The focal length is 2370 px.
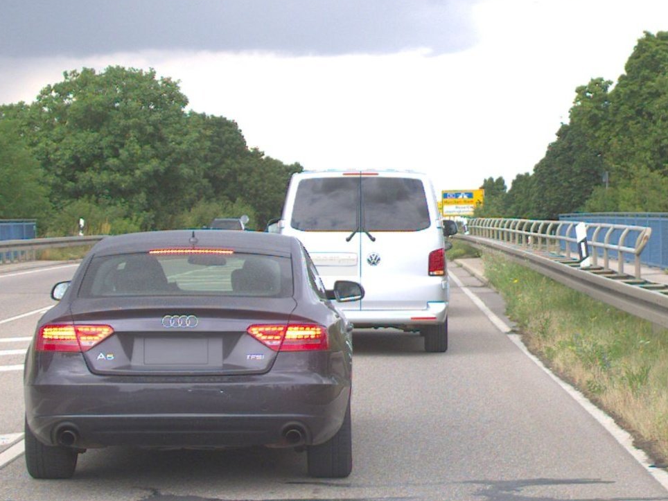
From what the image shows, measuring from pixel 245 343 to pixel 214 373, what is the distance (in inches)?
9.0

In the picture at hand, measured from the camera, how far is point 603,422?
16780 millimetres

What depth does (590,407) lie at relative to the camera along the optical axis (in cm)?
1822

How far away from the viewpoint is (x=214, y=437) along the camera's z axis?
12431 mm

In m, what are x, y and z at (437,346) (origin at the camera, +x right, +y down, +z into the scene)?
(1.07, 0.99, 24.49)

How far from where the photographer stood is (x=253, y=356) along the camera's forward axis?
41.1 ft

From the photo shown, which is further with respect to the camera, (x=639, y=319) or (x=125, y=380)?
(x=639, y=319)

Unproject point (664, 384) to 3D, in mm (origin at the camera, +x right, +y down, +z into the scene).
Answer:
(2432, 978, 17434)

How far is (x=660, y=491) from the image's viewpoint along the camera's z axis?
12924 mm

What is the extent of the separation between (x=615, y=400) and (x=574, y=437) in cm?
263

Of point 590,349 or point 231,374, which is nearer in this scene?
point 231,374

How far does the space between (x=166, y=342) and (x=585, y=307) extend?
1737 cm

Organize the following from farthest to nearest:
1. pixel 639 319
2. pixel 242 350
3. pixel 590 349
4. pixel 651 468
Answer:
pixel 639 319, pixel 590 349, pixel 651 468, pixel 242 350

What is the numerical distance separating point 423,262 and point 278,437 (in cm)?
1226

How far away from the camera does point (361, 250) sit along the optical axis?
2462 centimetres

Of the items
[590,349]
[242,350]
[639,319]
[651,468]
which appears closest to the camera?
[242,350]

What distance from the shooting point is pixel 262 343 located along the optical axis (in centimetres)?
1257

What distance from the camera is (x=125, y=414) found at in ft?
40.8

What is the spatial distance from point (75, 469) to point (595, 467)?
3.15m

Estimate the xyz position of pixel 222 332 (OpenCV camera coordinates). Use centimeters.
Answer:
(-58, 43, 1249)

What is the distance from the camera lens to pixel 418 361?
78.5ft

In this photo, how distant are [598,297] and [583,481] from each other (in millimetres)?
16002

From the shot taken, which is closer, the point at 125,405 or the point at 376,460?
the point at 125,405
